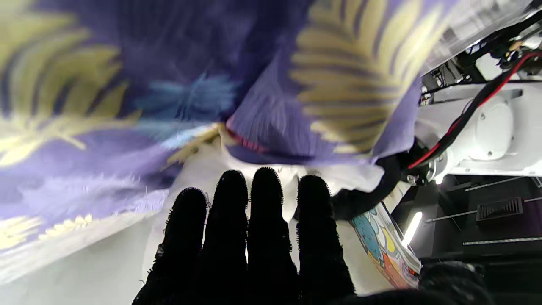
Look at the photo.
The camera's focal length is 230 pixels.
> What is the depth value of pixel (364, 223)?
About 1163 mm
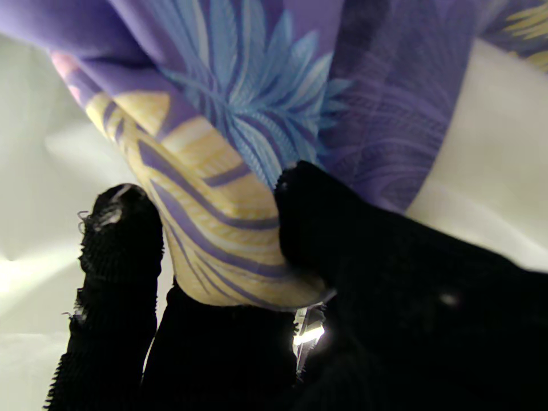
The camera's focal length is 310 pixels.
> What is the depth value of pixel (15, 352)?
About 524 mm
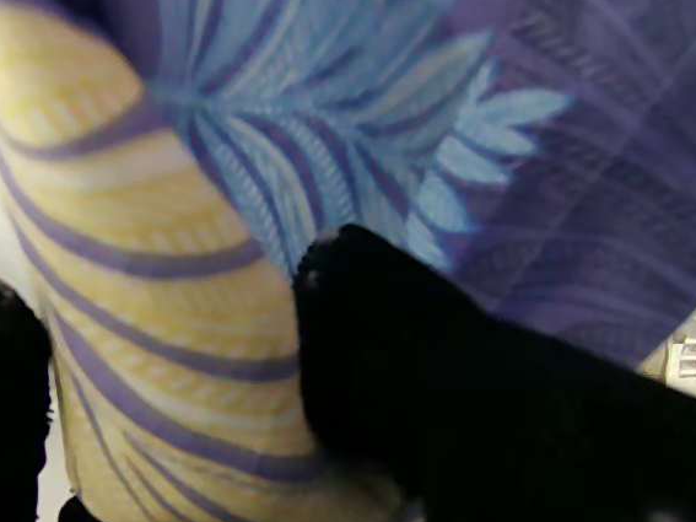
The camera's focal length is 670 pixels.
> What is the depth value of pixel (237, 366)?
About 83 mm
